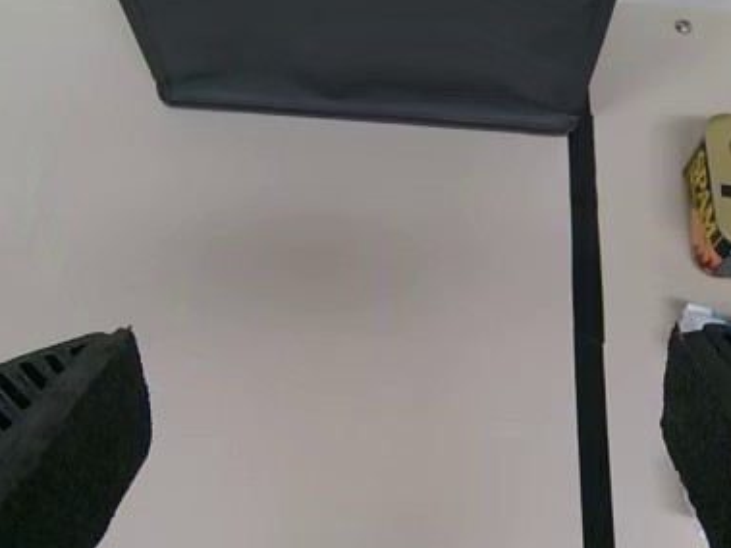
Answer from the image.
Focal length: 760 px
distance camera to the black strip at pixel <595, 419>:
0.436m
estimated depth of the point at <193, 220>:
0.509m
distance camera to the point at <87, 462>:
0.099m
